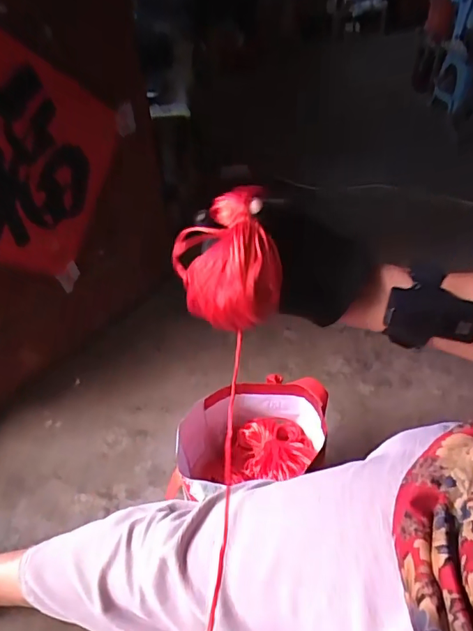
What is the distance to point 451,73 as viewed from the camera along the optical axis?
176.3cm

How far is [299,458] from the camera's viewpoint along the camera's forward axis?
0.666m

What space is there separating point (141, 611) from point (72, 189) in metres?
0.751

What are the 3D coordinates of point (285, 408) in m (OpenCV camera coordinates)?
(0.078, 0.148, 0.738)

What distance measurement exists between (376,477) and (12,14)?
908 mm

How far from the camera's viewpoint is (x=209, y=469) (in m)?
0.764

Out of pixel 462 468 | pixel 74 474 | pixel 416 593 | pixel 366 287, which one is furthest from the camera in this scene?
pixel 74 474

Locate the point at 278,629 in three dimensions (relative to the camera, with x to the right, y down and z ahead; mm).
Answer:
(36, 269, 398)

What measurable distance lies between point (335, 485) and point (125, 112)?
3.024ft

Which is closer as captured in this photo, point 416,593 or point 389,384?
point 416,593

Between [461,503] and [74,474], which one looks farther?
[74,474]

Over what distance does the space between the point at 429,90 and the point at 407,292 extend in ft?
7.004

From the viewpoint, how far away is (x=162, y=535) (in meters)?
0.501

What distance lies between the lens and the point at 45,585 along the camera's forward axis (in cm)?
57.7

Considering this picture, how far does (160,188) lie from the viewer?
1319 mm

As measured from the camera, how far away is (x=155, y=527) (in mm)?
530

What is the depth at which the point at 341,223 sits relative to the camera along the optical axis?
1609 mm

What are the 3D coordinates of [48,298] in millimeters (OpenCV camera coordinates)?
(-410, -37, 1012)

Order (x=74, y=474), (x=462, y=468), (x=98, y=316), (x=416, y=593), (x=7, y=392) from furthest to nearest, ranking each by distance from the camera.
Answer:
(x=98, y=316)
(x=7, y=392)
(x=74, y=474)
(x=462, y=468)
(x=416, y=593)

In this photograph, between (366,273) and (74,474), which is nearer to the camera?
(366,273)

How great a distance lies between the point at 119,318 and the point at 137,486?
1.517 ft

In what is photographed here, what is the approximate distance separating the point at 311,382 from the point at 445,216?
0.912 metres

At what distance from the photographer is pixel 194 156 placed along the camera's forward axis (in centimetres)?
130.1
